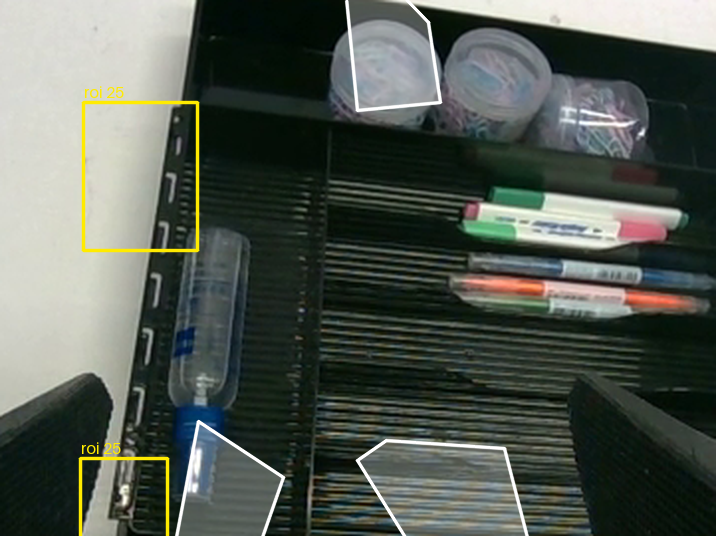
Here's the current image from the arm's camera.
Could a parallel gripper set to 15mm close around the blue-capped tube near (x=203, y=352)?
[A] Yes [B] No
B
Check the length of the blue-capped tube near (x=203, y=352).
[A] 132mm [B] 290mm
A
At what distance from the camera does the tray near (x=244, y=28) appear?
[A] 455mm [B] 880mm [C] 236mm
A
